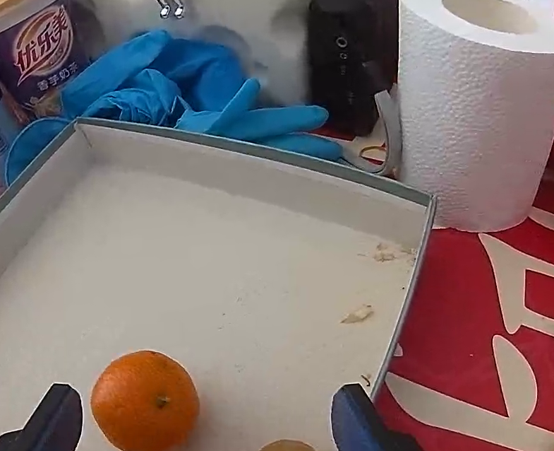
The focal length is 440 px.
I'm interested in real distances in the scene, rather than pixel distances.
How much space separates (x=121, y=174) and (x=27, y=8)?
0.122 metres

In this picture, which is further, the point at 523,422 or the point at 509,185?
the point at 509,185

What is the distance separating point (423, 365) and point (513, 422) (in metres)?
0.046

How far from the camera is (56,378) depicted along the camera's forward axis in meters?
0.168

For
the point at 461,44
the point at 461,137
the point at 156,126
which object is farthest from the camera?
the point at 156,126

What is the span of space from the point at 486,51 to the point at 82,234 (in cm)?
21.4

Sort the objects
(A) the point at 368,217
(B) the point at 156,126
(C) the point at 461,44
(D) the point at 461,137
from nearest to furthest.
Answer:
(C) the point at 461,44
(D) the point at 461,137
(A) the point at 368,217
(B) the point at 156,126

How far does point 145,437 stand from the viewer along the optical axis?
125 mm

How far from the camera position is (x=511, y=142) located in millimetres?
162

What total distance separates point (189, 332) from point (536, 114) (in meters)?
0.173

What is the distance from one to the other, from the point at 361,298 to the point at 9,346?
171 mm

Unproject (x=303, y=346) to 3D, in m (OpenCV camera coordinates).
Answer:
(0.012, 0.048, 0.171)

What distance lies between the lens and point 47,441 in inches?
3.00

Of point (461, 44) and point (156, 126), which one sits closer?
point (461, 44)

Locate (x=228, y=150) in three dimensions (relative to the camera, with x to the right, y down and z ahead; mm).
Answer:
(-23, -37, 210)

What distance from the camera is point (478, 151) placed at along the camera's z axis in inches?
6.68

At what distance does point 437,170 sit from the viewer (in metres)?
0.189

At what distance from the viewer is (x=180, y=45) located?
0.770 ft

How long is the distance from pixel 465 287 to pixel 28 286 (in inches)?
8.64

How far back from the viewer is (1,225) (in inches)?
8.12

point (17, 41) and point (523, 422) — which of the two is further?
point (17, 41)

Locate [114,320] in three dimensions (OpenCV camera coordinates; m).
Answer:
(-0.074, 0.043, 0.186)

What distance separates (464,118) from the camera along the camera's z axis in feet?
0.531
